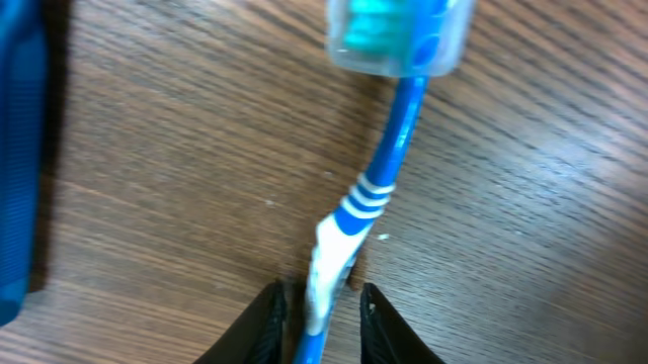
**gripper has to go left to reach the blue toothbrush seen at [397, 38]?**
nope

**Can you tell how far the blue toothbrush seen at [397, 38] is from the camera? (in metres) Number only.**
0.065

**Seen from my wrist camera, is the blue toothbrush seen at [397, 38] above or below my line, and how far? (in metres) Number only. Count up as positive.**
0.069

